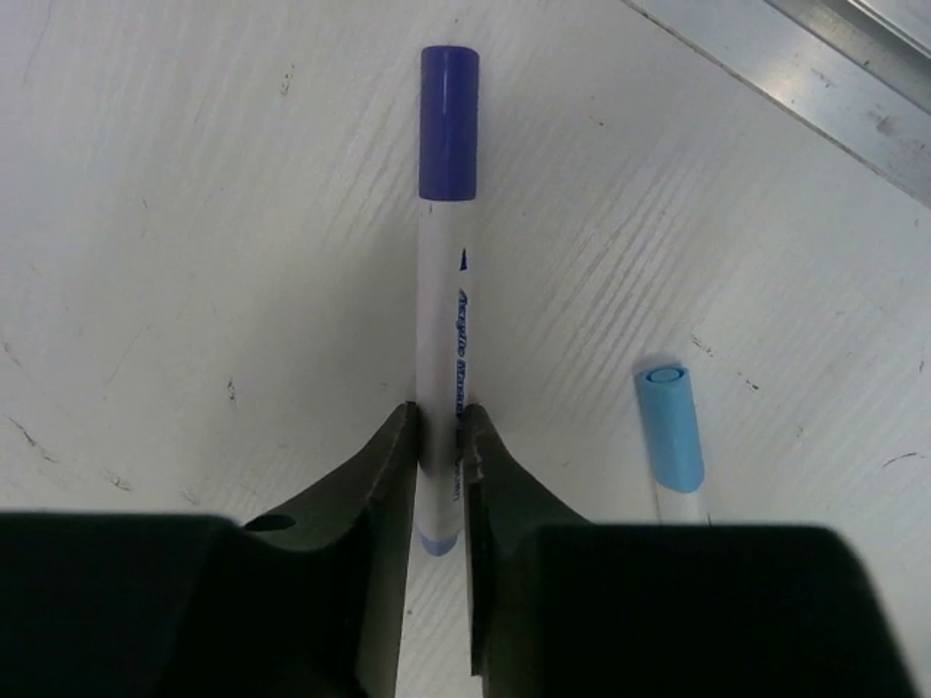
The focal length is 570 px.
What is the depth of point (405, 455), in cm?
11.4
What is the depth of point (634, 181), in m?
0.13
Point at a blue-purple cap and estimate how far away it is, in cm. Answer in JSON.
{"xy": [447, 66], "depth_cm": 11.6}
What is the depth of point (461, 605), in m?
0.17
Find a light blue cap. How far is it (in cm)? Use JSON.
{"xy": [664, 388], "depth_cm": 14.0}
